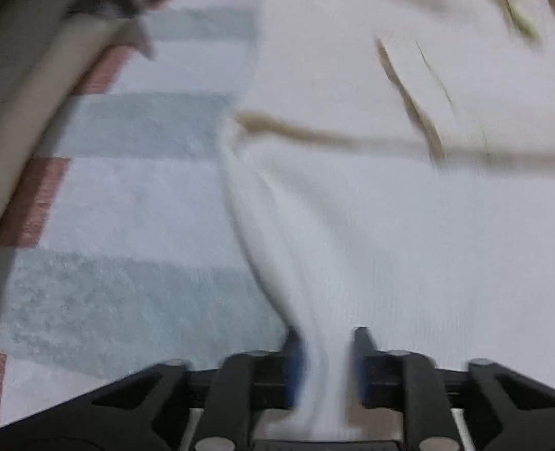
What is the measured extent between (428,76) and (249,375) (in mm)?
280

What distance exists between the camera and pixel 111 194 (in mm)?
232

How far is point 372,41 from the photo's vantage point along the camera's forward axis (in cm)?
30.3

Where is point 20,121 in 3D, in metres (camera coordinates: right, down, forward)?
(-0.170, -0.070, 0.203)

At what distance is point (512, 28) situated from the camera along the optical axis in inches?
13.30

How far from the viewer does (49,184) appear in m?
0.234

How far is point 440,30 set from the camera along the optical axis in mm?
318

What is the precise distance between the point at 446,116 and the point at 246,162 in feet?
0.492

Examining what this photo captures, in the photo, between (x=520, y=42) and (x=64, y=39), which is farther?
(x=520, y=42)

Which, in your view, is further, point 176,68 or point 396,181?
point 176,68

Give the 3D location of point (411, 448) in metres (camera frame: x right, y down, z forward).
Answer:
(0.023, 0.039, 0.056)

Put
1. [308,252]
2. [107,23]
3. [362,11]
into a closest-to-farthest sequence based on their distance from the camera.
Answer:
[308,252], [107,23], [362,11]

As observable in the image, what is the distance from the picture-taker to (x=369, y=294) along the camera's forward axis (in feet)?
0.621

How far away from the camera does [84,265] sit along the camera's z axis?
0.680 feet

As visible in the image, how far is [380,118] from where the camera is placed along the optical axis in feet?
0.826

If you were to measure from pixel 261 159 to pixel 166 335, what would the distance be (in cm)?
11.3

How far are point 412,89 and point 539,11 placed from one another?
0.272 m

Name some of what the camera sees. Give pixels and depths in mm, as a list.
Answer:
- striped rug (116, 198): 231 mm
